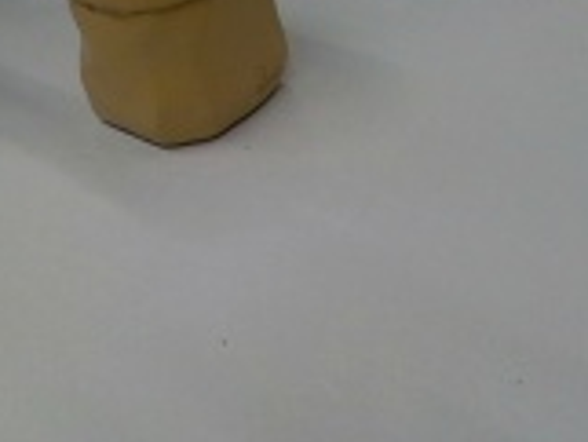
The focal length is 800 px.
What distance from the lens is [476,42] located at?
36.2cm

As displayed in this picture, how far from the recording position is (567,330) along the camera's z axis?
22.9 cm

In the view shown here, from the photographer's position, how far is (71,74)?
1.219ft

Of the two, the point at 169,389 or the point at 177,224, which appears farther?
the point at 177,224

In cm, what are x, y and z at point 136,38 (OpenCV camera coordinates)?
(-5.7, -6.5, 28.8)

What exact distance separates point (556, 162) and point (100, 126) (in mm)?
180

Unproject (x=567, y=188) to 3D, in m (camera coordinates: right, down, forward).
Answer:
(0.091, -0.010, 0.278)

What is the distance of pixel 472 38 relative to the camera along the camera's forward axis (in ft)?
1.195

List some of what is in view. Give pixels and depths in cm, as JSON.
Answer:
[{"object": "small tan bag-shaped cup", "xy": [173, 23], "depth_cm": 28.6}]

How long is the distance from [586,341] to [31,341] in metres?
0.164

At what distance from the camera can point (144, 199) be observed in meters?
0.292

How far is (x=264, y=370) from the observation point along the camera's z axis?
0.225 meters

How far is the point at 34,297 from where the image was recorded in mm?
256

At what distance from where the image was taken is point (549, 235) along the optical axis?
260 millimetres

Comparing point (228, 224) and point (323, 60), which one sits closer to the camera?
point (228, 224)

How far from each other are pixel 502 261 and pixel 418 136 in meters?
0.074

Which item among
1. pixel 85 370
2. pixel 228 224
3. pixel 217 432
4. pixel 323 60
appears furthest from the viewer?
pixel 323 60

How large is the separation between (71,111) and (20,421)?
16.8cm
